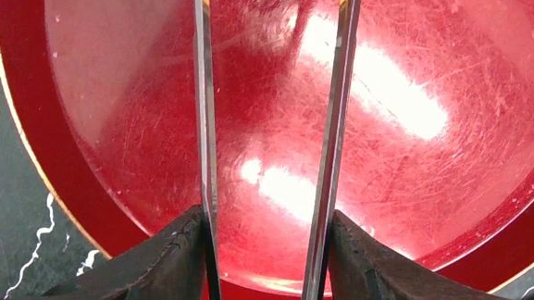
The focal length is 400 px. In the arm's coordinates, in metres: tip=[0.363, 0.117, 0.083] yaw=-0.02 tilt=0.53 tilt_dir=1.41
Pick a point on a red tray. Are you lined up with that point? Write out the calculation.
Red tray: pixel (512, 76)
Going straight down, the gripper lands at: (257, 160)
Error right in the image: about 0.131 m
Error up in the image: about 0.043 m
Image right, in the arm's axes = (cos(yaw), sin(yaw)) = (cos(-0.02), sin(-0.02)) = (1.000, -0.020)
Image up, in the arm's axes = (-sin(yaw), cos(yaw)) = (0.020, 1.000)
Move = error right * image right + error up * image up = 0.131 * (1.000, -0.020) + 0.043 * (0.020, 1.000) = (0.132, 0.040) m
New position = tip + move = (0.363, 0.117) + (0.132, 0.040) = (0.495, 0.157) m
Length of the move = sqrt(0.132^2 + 0.040^2) = 0.138 m
Lined up (within 0.02 m)? 0.138 >= 0.02, so no
